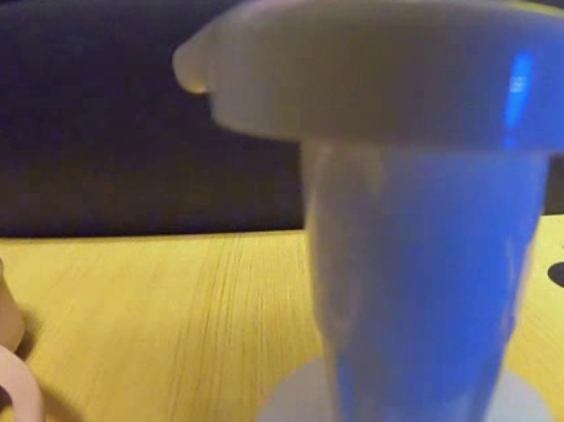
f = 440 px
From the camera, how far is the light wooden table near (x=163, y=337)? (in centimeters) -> 26.6 cm, roughly.
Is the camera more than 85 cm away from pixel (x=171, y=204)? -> No.
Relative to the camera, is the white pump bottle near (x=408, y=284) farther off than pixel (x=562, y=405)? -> No.
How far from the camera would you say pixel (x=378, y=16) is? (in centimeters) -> Close to 3.7 cm.
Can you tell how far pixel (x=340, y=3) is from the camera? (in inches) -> Its depth is about 1.5 in.
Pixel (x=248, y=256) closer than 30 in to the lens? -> Yes.
